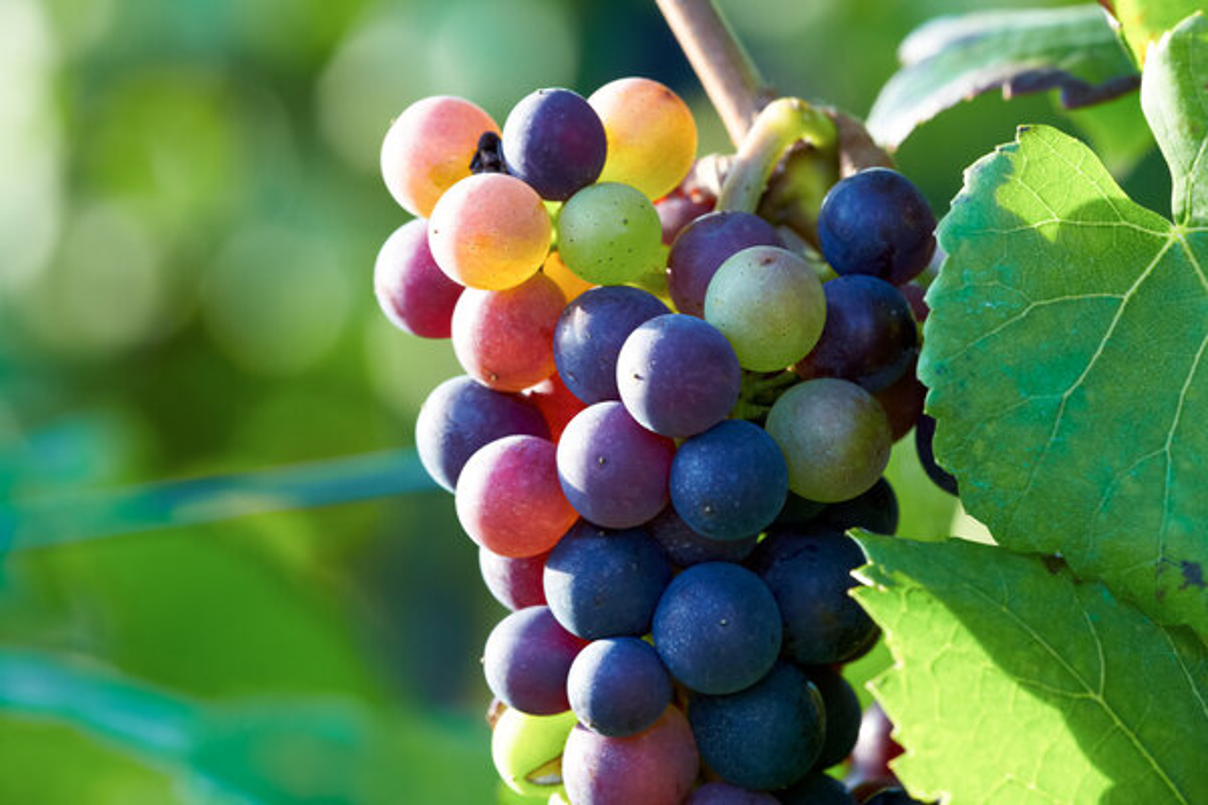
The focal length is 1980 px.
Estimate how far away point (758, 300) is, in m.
0.21
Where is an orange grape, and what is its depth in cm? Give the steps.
Pixel: (431, 149)
Edges: (395, 200), (468, 101)
Size in pixels = sqrt((468 - 395)^2 + (200 - 101)^2) = 123 px
Actual size: about 1.5 cm
Distance from the camera = focal length * actual size / size in pixels = 1980 * 1.5 / 123 = 24.1 cm
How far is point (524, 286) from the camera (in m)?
0.23
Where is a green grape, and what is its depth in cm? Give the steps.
Pixel: (766, 306)
Edges: (739, 252), (794, 363)
Size in pixels = sqrt((794 - 739)^2 + (363 - 252)^2) = 124 px
Actual size: about 1.3 cm
Distance from the camera = focal length * actual size / size in pixels = 1980 * 1.3 / 124 = 20.8 cm
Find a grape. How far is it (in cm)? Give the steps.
Pixel: (762, 729)
Edges: (701, 751), (820, 709)
Size in pixels = sqrt((820 - 701)^2 + (751 - 709)^2) = 126 px
Actual size: about 1.4 cm
Distance from the camera = focal length * actual size / size in pixels = 1980 * 1.4 / 126 = 22.0 cm
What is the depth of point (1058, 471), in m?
0.21
